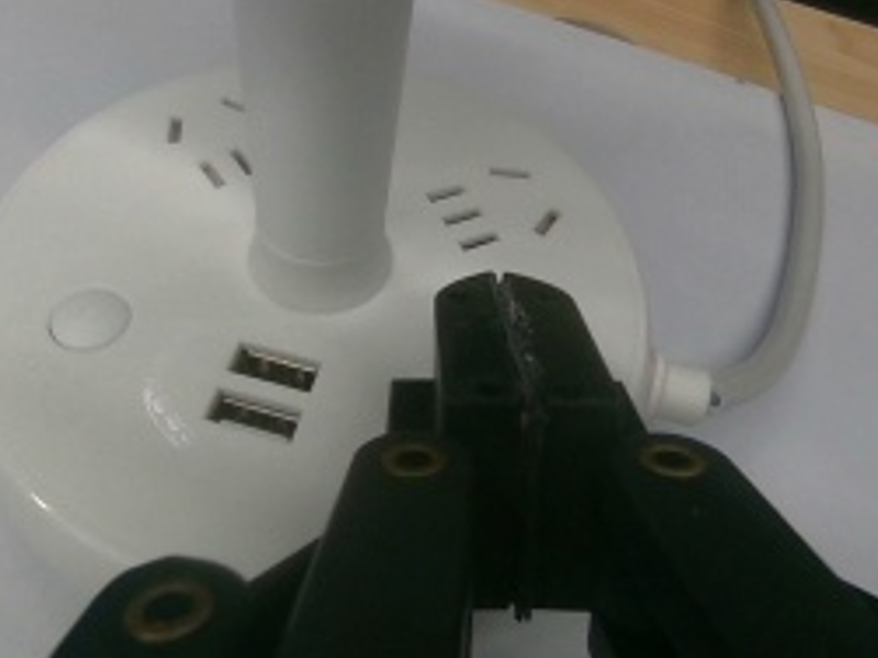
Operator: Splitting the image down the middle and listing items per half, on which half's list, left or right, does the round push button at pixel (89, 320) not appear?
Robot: Right
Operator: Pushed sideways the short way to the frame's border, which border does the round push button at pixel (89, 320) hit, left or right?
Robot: Left
